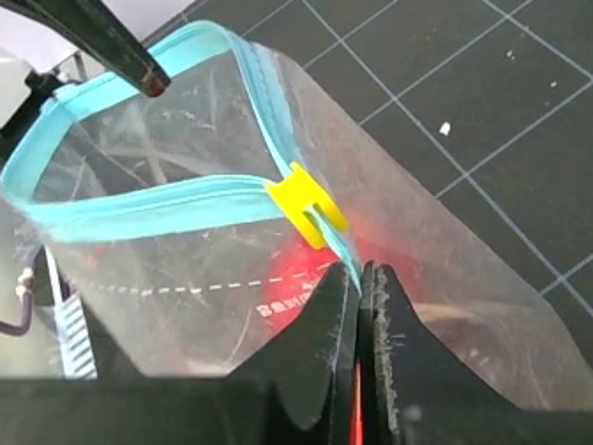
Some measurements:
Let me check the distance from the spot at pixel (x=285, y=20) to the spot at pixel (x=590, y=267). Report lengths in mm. ~402 mm
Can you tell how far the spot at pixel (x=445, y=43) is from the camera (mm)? 532 mm or so.
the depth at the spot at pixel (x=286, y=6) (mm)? The depth is 673 mm.
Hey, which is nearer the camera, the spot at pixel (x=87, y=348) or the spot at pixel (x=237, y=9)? The spot at pixel (x=87, y=348) is in front.
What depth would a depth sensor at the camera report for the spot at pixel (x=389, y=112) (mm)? Its depth is about 522 mm.
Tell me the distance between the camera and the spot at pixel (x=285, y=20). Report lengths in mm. About 661 mm from the camera.
